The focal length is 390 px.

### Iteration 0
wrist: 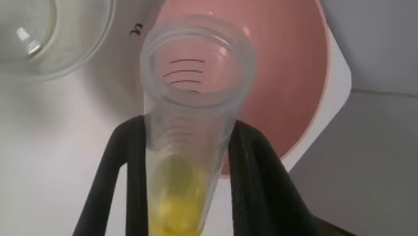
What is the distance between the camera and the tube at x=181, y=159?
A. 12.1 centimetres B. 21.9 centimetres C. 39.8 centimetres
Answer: A

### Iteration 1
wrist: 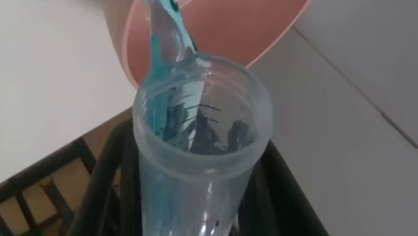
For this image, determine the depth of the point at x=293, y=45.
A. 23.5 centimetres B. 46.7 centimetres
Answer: B
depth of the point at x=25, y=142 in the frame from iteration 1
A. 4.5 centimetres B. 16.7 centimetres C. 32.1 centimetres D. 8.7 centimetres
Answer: C
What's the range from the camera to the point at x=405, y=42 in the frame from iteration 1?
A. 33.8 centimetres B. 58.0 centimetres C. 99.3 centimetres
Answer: A
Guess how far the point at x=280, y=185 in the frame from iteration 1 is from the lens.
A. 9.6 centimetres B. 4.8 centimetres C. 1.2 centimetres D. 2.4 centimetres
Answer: A
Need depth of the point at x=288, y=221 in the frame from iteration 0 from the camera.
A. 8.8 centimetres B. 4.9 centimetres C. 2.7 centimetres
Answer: A
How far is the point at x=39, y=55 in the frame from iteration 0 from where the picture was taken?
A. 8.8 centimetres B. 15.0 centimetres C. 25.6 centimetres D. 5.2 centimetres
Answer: C
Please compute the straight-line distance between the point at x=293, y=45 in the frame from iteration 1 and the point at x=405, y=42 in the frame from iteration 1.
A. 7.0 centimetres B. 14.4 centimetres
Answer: B
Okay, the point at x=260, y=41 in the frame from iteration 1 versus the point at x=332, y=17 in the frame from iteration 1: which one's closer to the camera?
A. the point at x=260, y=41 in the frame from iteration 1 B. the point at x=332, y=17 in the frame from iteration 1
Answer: A
